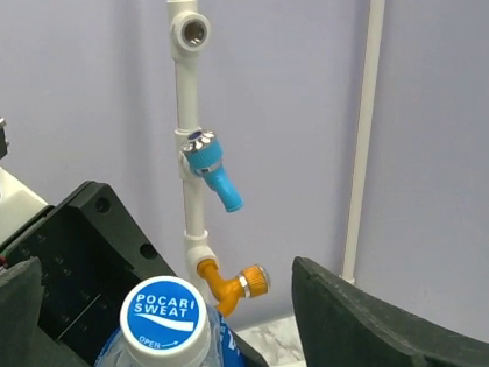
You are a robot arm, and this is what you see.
1. In this wrist-camera image, is the orange valve closer to the camera than the white cap at <164, 326> or farther from it?
farther
2. Seen in the photo, is the orange valve positioned left or right of the white cap at <164, 326>?
right
